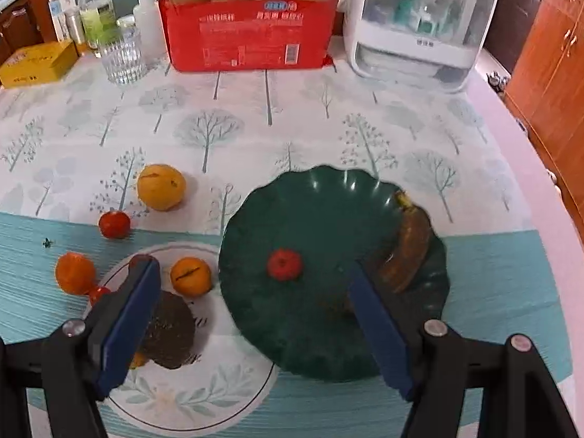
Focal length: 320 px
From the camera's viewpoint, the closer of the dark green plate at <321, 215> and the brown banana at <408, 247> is the brown banana.
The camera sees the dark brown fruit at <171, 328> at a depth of 9.4 inches.
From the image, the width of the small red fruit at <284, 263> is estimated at 1.4 inches.
